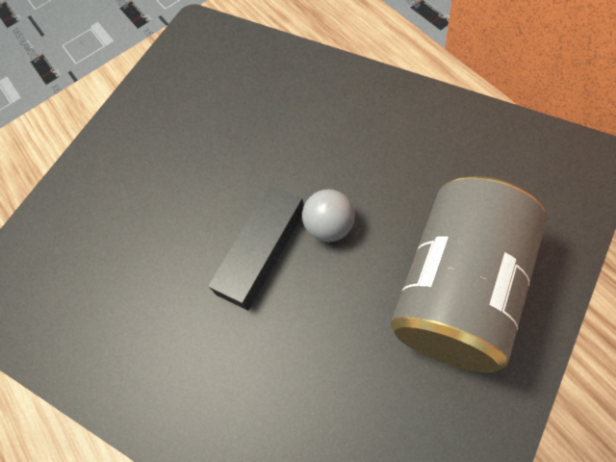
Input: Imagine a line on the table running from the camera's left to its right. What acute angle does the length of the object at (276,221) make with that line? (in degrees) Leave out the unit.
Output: 63
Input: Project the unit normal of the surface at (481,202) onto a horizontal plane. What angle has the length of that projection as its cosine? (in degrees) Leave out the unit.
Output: 79
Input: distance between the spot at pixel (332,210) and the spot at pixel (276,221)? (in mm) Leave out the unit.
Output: 48
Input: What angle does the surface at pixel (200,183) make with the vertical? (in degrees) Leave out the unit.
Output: 90
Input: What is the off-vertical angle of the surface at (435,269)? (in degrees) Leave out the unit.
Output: 57
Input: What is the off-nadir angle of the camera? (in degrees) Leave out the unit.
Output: 27
